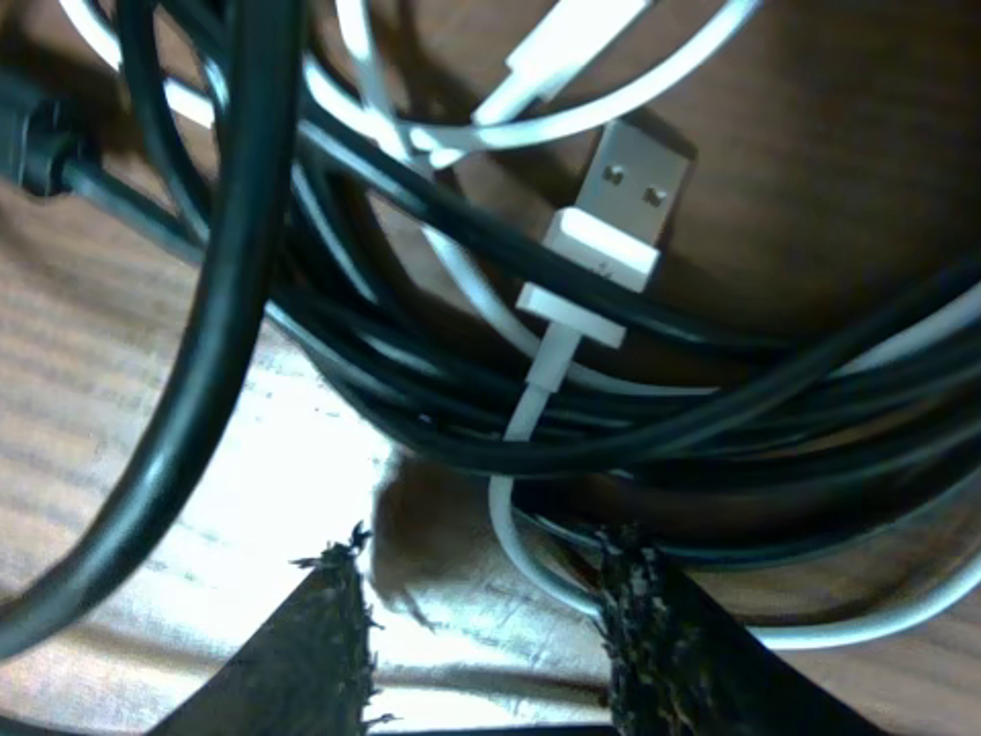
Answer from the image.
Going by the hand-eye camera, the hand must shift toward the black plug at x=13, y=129 up.
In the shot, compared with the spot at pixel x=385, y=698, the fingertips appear higher.
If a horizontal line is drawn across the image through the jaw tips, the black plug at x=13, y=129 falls above it.
